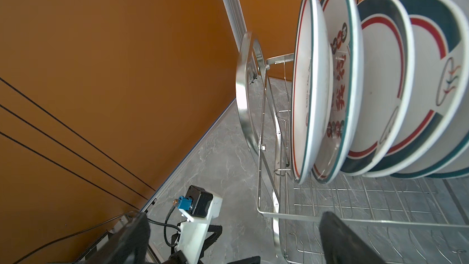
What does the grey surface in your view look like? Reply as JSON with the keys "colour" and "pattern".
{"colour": "grey", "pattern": "mottled, with faint lighter streaks"}
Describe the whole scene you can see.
Several white plates with red and dark teal bands stand upright in a wire rack on the right. To the left is a plain orange-brown surface with dark cables in front of it, and a white and black device with a bit of blue sits near the bottom. Dark, blurry shapes that may be your gripper's fingers show along the bottom edge.
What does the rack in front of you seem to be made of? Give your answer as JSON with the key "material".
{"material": "metal"}
Are my fingertips within 80mm of the dish rack near (x=243, y=91)?
nope
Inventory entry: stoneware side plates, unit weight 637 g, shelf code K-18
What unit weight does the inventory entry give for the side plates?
637 g
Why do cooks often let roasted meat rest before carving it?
Resting helps the meat hold on to its juices, so less runs out when it is cut.
